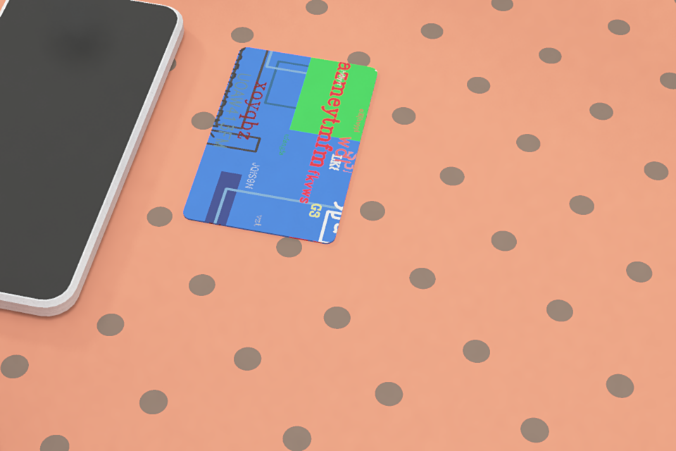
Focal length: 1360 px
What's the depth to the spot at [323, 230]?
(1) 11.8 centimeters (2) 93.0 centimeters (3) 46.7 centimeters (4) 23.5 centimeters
3
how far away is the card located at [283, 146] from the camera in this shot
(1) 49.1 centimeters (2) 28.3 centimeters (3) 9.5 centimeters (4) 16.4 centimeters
1
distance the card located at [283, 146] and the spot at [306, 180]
1.8 centimeters
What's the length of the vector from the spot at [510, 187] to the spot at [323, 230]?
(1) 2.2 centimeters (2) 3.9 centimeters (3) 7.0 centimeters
3
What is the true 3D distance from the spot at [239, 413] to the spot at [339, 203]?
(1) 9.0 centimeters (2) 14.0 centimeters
1
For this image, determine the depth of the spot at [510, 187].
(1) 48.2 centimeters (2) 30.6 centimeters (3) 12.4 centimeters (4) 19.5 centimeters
1
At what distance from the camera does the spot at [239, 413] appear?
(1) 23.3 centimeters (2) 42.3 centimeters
2
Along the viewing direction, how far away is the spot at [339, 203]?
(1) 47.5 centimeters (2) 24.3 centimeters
1
